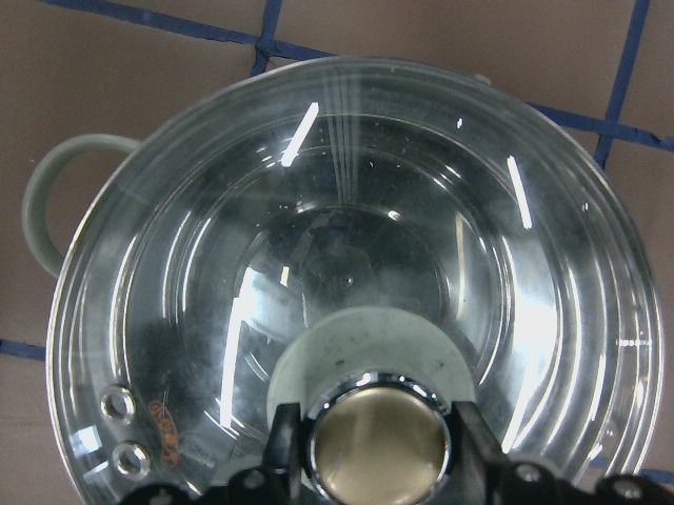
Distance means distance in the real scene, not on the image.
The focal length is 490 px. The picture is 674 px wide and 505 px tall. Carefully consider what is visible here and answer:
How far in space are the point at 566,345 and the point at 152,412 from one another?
18.4cm

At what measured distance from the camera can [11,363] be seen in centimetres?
34.3

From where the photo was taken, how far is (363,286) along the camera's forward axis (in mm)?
275

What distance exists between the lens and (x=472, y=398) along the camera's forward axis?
0.537 ft

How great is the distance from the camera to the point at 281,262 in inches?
9.87

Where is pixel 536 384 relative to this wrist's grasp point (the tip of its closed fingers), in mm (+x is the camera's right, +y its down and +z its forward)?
(80, 4, 69)

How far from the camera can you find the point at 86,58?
1.053ft

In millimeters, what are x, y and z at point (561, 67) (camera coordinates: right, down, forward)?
(151, -125, 332)

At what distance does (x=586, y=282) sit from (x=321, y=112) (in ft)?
0.435

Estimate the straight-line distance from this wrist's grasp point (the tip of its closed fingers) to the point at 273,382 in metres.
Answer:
0.037

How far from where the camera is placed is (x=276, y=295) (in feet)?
0.826

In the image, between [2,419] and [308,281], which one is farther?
[2,419]

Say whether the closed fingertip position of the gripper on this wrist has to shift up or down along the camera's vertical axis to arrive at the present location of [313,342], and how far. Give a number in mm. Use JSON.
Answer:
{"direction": "up", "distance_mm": 28}

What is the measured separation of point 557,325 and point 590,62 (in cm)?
20.8

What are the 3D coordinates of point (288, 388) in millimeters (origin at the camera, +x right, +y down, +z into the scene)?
(-17, 44, 159)

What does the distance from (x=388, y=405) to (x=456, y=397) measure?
0.033 metres

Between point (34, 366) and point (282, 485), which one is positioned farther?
point (34, 366)

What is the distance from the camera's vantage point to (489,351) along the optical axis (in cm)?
25.1

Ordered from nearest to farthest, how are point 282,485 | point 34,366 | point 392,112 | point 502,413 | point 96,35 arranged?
point 282,485 → point 392,112 → point 502,413 → point 96,35 → point 34,366

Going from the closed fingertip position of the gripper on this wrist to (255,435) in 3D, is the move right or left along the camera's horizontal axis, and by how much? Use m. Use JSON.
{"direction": "left", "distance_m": 0.053}

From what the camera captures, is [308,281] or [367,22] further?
[367,22]

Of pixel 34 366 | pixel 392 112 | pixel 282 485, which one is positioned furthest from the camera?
pixel 34 366

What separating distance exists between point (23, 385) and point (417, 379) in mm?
323

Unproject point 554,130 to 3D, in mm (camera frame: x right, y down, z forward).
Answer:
(82, -47, 187)

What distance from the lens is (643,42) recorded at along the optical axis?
33.1 centimetres

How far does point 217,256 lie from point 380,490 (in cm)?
14.1

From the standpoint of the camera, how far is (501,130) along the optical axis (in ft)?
0.644
